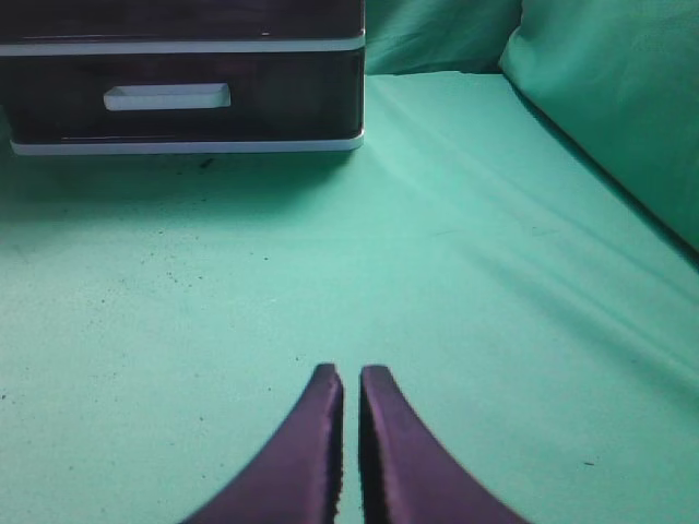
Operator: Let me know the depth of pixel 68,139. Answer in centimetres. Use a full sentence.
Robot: Pixel 68,139 appears at a camera distance of 50.7 cm.
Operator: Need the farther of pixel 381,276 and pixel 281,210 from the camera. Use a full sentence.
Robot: Seen from the camera, of pixel 381,276 and pixel 281,210 the further one is pixel 281,210.
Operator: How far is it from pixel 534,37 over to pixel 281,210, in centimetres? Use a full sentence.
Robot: As the crow flies, pixel 534,37 to pixel 281,210 is 33.9 cm.
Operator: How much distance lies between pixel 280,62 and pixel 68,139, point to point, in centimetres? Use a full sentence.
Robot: Taking depth into account, pixel 280,62 and pixel 68,139 are 22.0 cm apart.
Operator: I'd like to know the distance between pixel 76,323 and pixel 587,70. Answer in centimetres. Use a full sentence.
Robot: As the crow flies, pixel 76,323 to pixel 587,70 is 43.3 cm.
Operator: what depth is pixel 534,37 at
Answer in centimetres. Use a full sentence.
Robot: From the lens, pixel 534,37 is about 56.0 cm away.
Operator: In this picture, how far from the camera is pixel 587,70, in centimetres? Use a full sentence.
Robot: From the viewpoint of this photo, pixel 587,70 is 45.6 cm away.
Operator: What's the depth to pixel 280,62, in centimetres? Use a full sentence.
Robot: Judging by eye, pixel 280,62 is 45.0 cm from the camera.
